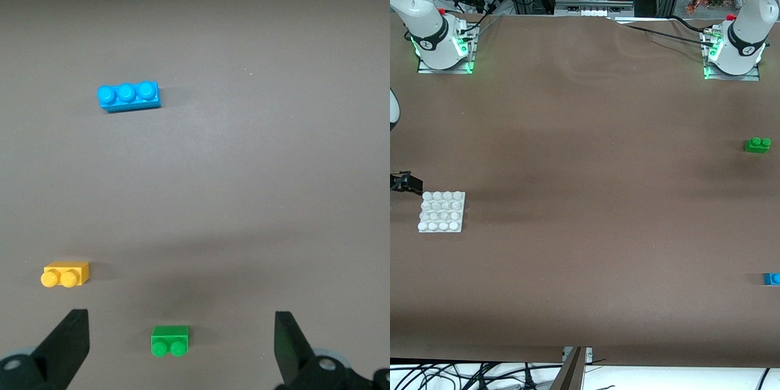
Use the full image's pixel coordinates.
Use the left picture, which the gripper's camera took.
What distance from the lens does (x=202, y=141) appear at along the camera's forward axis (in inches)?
21.57

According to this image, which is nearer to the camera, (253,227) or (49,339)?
(49,339)

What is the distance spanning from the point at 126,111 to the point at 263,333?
468 mm

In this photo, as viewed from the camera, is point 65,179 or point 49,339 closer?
point 49,339

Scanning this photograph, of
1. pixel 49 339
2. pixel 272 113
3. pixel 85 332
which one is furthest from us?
pixel 272 113

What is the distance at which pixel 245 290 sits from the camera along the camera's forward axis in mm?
565

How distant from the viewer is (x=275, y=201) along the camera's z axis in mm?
554

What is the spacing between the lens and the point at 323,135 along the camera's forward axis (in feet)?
1.795

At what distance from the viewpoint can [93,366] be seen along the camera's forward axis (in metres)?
0.576

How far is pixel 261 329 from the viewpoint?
57.1 centimetres

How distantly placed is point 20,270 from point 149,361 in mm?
283

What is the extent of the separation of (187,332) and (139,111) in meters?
0.393

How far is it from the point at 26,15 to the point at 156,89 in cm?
26.1

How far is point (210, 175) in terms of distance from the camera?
55.2cm

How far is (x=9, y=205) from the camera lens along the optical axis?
1.820 ft

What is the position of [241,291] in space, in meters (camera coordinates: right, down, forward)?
(0.085, 0.176, 0.566)

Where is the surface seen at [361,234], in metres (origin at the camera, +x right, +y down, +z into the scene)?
(0.301, 0.071, 0.559)
